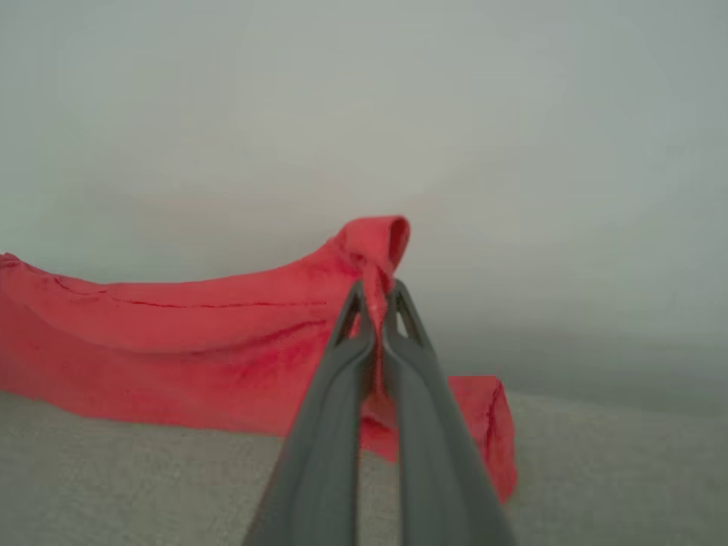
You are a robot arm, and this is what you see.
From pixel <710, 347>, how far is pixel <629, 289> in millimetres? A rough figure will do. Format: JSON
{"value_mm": 117}

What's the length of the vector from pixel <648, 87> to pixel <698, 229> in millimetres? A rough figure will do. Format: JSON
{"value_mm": 118}

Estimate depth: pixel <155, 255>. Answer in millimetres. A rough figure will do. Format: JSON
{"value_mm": 392}

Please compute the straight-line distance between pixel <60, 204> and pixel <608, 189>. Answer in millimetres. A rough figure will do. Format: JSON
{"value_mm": 485}

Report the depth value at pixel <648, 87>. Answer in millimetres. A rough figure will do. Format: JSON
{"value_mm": 198}

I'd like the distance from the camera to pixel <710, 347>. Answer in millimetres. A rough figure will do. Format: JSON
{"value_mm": 324}

